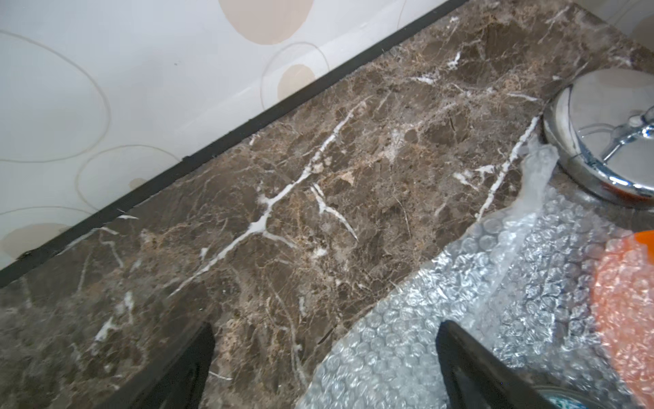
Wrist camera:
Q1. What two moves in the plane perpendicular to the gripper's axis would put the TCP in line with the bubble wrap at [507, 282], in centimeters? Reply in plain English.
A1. To center the bubble wrap at [507, 282] on the tool axis, the gripper moves 16.5 cm right and 6.3 cm down.

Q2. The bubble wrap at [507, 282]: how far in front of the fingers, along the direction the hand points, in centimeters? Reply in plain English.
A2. The bubble wrap at [507, 282] lies ahead of the gripper tips, along the gripper axis, by 9.1 cm.

